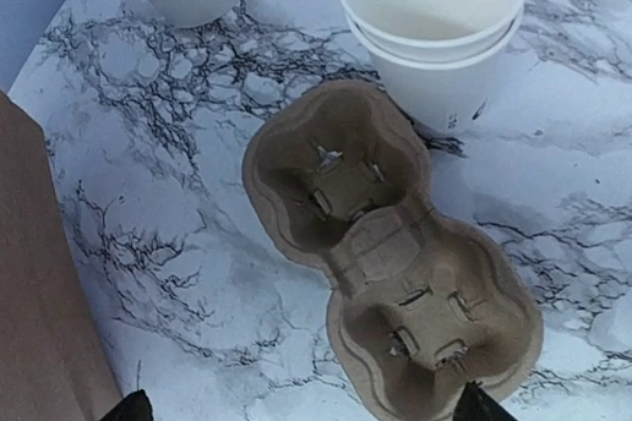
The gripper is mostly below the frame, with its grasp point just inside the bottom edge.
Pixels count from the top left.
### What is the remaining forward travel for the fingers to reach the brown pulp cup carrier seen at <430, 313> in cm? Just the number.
12.1

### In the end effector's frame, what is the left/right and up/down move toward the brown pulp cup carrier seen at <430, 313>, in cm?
7.6 to the right / 7.4 down

